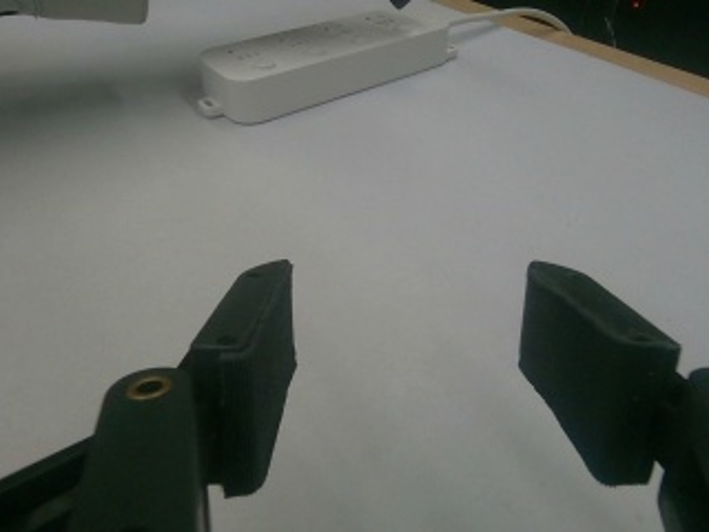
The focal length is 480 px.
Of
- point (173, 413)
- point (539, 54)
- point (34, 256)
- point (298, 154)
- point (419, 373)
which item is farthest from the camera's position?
point (539, 54)

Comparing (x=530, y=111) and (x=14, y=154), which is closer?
(x=14, y=154)

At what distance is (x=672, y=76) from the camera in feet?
1.470

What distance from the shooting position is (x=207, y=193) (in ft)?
0.891

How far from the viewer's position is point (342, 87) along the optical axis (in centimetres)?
35.9

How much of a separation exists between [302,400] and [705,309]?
0.607 feet

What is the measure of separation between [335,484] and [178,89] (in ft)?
1.053

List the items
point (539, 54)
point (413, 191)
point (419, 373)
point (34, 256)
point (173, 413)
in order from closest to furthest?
point (173, 413), point (419, 373), point (34, 256), point (413, 191), point (539, 54)

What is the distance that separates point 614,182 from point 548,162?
40mm

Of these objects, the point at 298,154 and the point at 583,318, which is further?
the point at 298,154

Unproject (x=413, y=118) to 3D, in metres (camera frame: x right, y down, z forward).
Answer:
(0.042, -0.105, 0.342)

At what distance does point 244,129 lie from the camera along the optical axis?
0.325 meters

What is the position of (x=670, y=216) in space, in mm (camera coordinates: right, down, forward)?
(176, -28, 267)

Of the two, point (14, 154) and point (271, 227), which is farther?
point (14, 154)

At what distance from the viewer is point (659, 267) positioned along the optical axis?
23.7 centimetres

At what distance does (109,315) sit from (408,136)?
0.213 metres

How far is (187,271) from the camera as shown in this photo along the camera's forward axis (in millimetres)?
227

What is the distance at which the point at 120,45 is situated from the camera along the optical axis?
0.431 metres

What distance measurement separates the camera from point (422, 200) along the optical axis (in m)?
0.272

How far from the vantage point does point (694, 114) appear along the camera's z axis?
0.359 m

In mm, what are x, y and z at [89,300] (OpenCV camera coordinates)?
(-117, 15, 212)

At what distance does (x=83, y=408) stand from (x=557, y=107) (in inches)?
14.05

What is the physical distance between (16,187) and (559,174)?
0.318 meters
